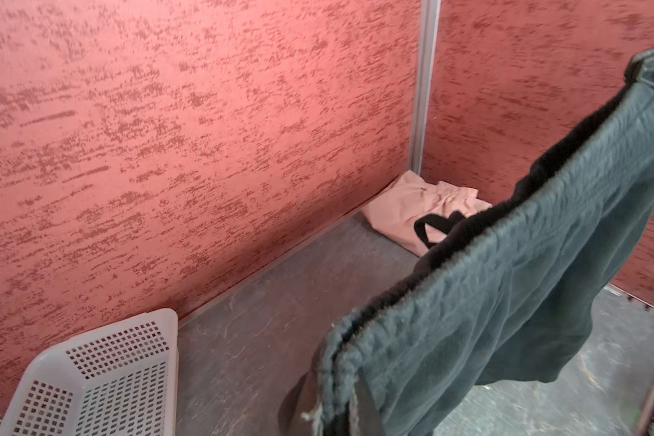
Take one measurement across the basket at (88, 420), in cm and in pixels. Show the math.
Real span ≈ 28.3 cm
Opposite edges: (14, 394), (175, 394)
Apparent span = 175 - 14 = 161 px
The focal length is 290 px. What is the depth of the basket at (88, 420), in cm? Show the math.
Depth = focal length · real span / apparent span = 290 · 28.3 / 161 = 51.0 cm
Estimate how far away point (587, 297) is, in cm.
26.7
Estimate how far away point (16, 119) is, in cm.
39.5
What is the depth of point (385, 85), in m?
0.81
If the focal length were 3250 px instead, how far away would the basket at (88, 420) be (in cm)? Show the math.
Depth = focal length · real span / apparent span = 3250 · 28.3 / 161 = 571.3 cm
